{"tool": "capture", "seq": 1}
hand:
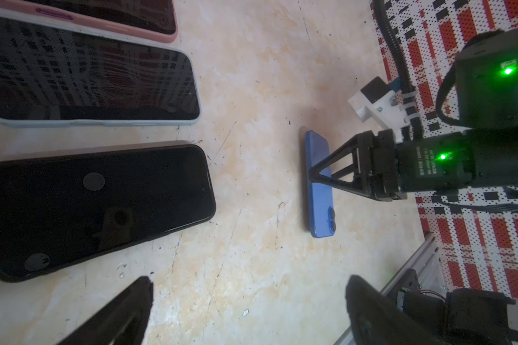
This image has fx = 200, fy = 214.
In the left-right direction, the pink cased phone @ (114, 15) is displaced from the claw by 11.7 centimeters left.
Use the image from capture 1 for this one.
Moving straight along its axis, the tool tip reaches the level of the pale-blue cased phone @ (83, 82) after 11.3 centimeters.
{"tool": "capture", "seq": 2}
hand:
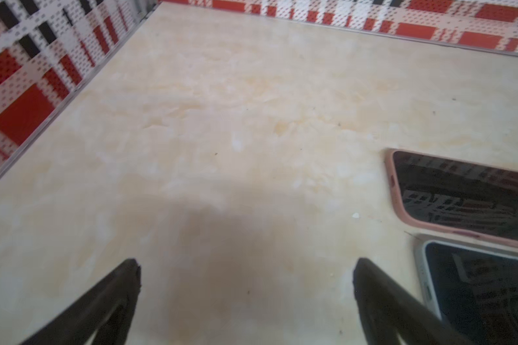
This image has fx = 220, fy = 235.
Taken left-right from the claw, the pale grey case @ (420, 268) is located 13.7 centimeters right.
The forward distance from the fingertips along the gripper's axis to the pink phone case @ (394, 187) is 10.6 centimeters.
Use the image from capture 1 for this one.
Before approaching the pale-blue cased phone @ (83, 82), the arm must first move 12.9 centimeters left and 7.8 centimeters up.
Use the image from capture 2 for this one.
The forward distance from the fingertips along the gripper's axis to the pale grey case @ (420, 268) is 5.1 centimeters.
